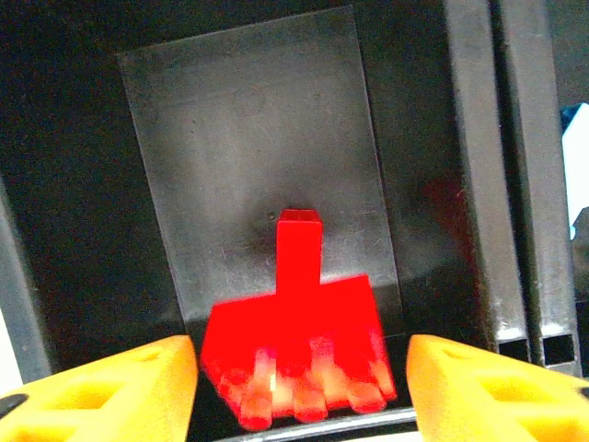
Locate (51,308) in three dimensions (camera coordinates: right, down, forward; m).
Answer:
(-0.059, 0.021, 0.088)

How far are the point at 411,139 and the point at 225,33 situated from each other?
88 millimetres

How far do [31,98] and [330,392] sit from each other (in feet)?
0.370

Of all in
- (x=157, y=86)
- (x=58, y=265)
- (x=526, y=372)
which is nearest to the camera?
(x=526, y=372)

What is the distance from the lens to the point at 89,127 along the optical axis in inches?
4.65

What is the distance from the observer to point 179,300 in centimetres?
16.0

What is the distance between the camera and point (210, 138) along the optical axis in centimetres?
15.0

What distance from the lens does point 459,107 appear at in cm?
7.7

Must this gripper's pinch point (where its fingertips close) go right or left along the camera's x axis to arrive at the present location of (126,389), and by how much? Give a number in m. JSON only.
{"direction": "left", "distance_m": 0.033}

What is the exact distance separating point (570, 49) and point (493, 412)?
6.07 inches

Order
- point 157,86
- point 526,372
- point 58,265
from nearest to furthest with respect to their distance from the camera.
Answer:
point 526,372, point 58,265, point 157,86

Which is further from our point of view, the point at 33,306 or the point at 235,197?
the point at 235,197

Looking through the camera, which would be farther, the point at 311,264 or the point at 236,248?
the point at 236,248

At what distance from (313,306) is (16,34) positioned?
4.29 inches

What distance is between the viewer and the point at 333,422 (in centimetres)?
12.4

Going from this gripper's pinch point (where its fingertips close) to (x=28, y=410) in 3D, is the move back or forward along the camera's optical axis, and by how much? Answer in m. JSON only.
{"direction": "back", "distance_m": 0.033}

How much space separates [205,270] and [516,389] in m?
0.121

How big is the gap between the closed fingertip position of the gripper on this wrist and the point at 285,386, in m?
0.014

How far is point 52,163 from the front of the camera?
0.098 meters

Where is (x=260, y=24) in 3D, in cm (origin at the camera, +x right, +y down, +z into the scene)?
(-1.4, -7.8, 14.4)

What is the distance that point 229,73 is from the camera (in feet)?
0.481

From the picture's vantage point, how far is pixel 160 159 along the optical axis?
15.2cm

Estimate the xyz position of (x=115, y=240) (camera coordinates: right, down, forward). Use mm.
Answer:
(-60, 7, 121)

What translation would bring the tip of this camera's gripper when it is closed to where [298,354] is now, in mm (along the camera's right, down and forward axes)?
(-1, 3, 9)

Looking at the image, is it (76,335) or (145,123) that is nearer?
(76,335)

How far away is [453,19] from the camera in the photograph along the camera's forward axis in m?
0.074

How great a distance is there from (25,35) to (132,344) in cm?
9.6
